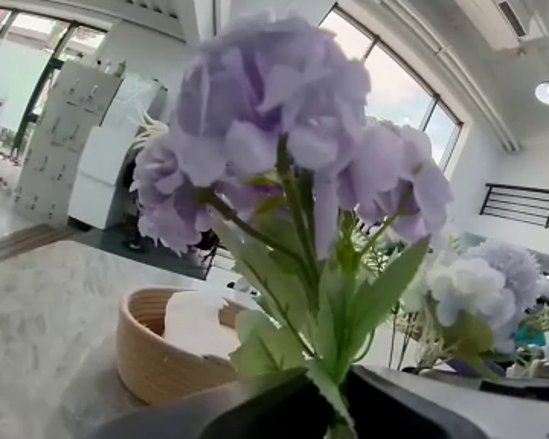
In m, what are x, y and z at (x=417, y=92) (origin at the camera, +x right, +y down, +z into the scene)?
(2.638, -2.653, 3.768)

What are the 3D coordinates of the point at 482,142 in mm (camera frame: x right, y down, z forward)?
(4381, -1908, 3690)

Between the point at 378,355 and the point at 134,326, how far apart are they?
25.63 inches

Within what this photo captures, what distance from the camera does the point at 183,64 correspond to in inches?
109.73

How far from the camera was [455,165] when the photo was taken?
144.01 inches

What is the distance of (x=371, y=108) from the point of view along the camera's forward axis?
11.909ft

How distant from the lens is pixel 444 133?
3976mm

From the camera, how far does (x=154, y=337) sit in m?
0.204

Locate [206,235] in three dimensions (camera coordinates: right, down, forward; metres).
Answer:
(-0.815, 0.181, 2.818)

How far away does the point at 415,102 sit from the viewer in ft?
12.429

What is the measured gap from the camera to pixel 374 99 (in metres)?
3.624

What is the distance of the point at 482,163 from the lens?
3733mm

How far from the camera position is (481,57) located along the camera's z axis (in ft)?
10.432

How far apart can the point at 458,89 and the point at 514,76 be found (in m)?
1.492

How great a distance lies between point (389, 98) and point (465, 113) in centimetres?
183.5
